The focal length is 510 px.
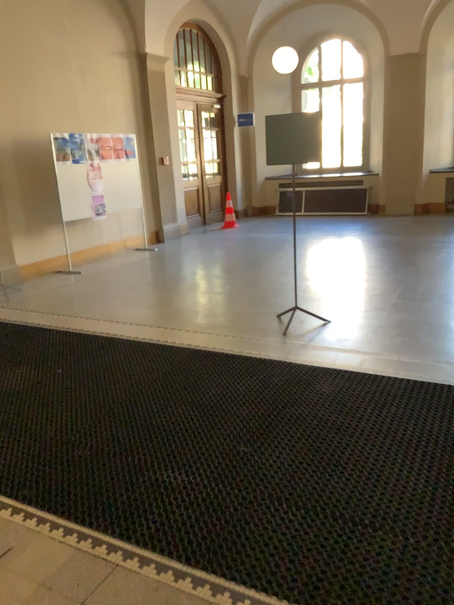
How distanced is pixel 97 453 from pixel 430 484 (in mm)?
1675

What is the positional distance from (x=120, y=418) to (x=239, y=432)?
75cm

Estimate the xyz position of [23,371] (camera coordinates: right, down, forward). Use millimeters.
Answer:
(-1556, 579, 3900)

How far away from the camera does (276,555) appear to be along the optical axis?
1974 mm

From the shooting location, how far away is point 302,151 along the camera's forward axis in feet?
13.8

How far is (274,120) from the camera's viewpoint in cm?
423

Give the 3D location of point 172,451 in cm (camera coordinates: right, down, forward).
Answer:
(-29, 83, 271)

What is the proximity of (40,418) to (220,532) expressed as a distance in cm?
154

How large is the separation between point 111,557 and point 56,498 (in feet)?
1.63

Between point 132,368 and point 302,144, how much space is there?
2.27 meters

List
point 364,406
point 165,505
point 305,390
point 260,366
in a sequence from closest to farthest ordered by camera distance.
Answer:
point 165,505, point 364,406, point 305,390, point 260,366

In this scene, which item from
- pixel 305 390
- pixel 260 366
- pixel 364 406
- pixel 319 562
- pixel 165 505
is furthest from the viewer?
pixel 260 366

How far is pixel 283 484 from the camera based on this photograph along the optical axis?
7.84 feet

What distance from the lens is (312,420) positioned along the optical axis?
9.63 ft

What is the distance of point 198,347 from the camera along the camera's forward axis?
4.19m

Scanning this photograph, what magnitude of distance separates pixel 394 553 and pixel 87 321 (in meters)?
3.70

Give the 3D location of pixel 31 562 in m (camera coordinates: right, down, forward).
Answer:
(-0.77, 1.06, 2.01)

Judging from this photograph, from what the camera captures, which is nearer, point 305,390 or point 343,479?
point 343,479

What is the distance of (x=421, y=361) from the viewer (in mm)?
3660

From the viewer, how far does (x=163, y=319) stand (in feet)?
16.1

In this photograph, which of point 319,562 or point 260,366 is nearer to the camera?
point 319,562

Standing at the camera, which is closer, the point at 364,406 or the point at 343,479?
the point at 343,479

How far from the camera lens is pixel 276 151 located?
430 centimetres
